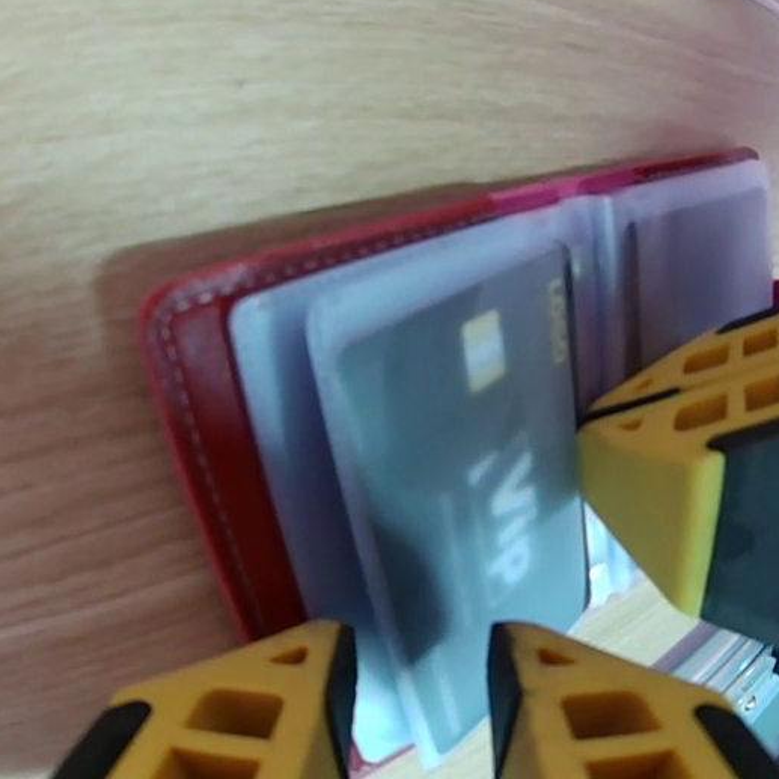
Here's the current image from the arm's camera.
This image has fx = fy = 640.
[request] If the robot shifts sideways to the camera's right, does it go away from or toward the card holder at pixel (x=189, y=375)?
[reply] away from
[request] If this photo were rotated 180 degrees, would the card holder at pixel (x=189, y=375) end up right of centre?
[reply] yes
